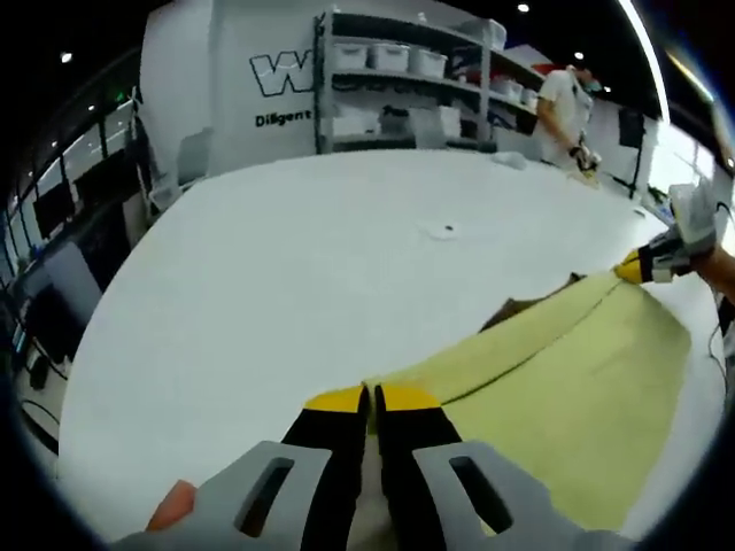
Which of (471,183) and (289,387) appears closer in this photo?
(289,387)

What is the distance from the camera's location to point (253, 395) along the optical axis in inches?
4.77

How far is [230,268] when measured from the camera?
0.223 meters

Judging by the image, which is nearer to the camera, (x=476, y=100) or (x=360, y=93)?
(x=360, y=93)

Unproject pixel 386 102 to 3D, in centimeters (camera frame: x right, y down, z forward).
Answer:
(14.3, -178.3, 207.5)

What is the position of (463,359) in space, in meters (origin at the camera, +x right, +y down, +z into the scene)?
(0.050, 0.047, 0.123)

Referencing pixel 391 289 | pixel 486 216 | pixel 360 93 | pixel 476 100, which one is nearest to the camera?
pixel 391 289

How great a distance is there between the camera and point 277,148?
1977mm

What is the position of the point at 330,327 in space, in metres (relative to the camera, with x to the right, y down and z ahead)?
(-0.030, 0.037, 0.166)

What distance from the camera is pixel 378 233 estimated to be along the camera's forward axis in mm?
273

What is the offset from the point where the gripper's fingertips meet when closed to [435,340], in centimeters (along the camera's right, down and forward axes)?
(4.5, -0.6, 3.3)

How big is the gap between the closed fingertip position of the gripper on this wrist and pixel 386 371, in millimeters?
20

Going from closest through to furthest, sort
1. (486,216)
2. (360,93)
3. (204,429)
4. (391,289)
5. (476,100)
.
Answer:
(204,429), (391,289), (486,216), (360,93), (476,100)

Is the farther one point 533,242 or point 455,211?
point 455,211

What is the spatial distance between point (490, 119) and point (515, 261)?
327.6 cm

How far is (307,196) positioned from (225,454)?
0.368 meters

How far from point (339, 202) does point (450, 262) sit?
19.9 centimetres

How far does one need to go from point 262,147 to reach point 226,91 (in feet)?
2.352

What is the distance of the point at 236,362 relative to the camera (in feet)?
0.455

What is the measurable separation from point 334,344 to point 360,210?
219 millimetres

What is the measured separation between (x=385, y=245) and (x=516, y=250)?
0.511 feet

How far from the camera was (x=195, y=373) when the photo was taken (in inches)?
4.96

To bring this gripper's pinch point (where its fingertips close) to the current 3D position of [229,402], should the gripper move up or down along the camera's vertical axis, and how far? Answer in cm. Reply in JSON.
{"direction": "down", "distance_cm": 2.7}

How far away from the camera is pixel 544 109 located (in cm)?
89.6

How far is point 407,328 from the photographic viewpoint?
166mm

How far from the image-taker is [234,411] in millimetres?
111

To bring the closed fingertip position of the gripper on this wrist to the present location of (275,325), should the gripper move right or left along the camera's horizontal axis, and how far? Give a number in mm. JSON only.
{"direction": "left", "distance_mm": 69}
